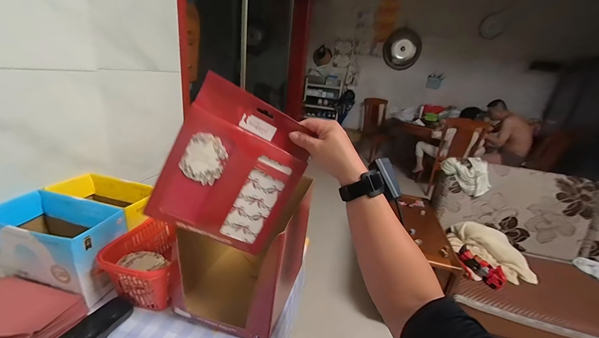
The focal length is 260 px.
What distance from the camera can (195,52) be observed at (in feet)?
4.31

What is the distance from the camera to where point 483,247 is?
147.8cm

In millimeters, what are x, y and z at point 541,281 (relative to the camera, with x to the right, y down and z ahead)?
(1295, 598, 1385)

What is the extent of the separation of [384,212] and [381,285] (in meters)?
0.10

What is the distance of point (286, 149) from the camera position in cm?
42.3

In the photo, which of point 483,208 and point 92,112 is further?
point 483,208

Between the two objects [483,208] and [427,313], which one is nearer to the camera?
[427,313]

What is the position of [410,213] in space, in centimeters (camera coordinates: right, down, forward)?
(69.1, 27.9, 161.3)

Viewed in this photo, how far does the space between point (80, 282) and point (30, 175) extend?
0.27 m

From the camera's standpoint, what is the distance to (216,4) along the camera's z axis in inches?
62.43

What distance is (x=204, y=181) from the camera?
0.39 metres

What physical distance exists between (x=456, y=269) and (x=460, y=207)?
0.59 metres

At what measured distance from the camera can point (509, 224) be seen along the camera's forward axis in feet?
5.42

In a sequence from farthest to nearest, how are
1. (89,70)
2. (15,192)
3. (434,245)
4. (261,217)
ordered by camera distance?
1. (434,245)
2. (89,70)
3. (15,192)
4. (261,217)

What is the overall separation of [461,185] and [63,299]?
190.7 cm

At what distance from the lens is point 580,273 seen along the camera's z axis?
1.50 m

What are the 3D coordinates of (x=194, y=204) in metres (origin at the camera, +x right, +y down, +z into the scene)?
(-0.162, 0.054, 0.402)

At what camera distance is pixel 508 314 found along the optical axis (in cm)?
117.8

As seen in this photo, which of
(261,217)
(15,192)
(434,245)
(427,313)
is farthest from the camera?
(434,245)

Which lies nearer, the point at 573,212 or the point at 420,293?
the point at 420,293

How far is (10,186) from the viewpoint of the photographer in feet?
1.71

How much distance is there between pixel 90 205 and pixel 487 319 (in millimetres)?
1588

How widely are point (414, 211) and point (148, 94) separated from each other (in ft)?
5.21
